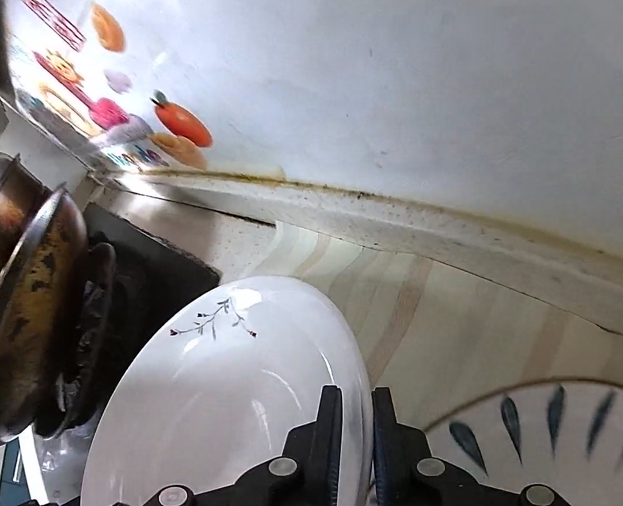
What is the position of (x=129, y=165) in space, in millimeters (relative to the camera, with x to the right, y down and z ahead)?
(-283, -143, 492)

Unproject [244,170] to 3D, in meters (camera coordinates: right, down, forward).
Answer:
(-0.053, -0.065, 0.273)

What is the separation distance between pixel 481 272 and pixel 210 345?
5.98 inches

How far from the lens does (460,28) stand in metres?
0.081

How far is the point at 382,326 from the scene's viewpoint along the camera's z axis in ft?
0.654

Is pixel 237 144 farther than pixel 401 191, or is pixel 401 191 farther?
pixel 237 144

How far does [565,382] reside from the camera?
5.07 inches

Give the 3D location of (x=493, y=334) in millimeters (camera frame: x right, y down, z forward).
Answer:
(93, 40, 162)

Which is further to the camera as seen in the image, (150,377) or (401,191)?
(150,377)

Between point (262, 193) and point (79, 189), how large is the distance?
81.3 centimetres

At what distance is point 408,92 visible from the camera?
0.384 ft

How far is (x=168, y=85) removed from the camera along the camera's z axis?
0.205m

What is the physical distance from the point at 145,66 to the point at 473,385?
0.894 feet

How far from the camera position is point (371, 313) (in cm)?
20.7

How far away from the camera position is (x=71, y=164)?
2.516 feet

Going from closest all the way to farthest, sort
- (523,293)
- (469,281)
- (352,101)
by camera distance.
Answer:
(352,101) < (523,293) < (469,281)

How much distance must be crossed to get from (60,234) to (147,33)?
0.649ft

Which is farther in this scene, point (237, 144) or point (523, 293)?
point (237, 144)

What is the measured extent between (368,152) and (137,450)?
213 mm

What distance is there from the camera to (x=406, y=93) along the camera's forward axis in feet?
0.388

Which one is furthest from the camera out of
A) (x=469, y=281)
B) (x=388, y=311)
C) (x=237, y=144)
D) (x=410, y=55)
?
(x=237, y=144)

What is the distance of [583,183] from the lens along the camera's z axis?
3.79 inches

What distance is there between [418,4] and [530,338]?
6.15 inches
